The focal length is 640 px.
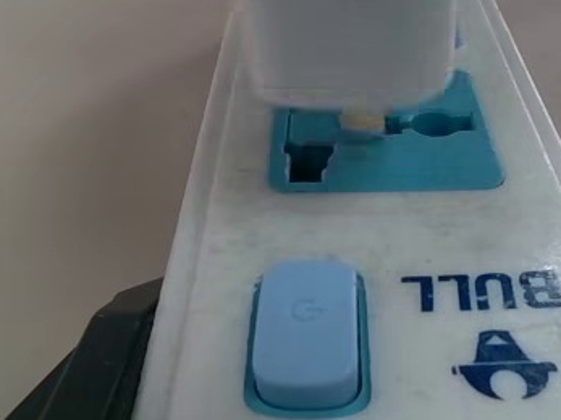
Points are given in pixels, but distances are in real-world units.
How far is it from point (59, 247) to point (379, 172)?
71 mm

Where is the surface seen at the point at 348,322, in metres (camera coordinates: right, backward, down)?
(0.007, -0.068, 0.012)

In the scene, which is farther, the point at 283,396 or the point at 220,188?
the point at 220,188

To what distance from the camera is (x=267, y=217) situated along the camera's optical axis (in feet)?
0.283

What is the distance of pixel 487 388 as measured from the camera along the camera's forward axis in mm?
63

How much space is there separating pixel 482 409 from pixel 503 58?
0.074m

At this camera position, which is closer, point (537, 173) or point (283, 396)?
point (283, 396)

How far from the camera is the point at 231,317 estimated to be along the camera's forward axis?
0.239 feet

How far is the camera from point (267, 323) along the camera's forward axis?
68 millimetres

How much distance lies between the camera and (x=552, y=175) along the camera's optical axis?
8.9 cm

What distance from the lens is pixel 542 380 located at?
6.3 centimetres

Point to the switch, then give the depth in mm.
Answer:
(307, 336), 66 mm

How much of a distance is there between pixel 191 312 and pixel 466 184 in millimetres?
42

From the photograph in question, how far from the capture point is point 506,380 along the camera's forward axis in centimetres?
6.4

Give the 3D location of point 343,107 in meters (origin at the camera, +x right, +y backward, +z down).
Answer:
(0.008, -0.081, -0.013)

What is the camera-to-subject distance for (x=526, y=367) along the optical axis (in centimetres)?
6.4

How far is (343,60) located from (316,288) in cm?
2.7
